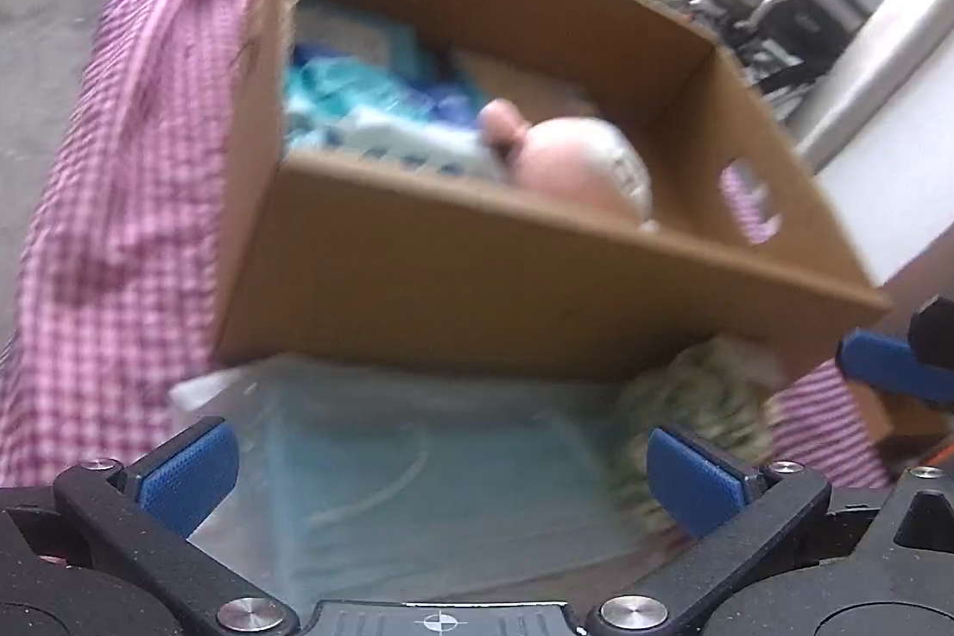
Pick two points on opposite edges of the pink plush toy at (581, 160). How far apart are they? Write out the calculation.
True size ≈ 9.6 cm
Edges: (480, 130), (649, 180)
Size in the image = sqrt((649 - 480)^2 + (180 - 130)^2) = 176 px
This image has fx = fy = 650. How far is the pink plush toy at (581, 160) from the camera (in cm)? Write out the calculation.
Depth = focal length * true size / size in the image = 650 * 9.6 / 176 = 35.5 cm
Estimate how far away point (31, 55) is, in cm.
87.0
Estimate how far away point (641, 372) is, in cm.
31.1
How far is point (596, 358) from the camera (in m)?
0.291
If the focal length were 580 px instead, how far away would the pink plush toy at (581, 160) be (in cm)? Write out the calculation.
Depth = focal length * true size / size in the image = 580 * 9.6 / 176 = 31.6 cm
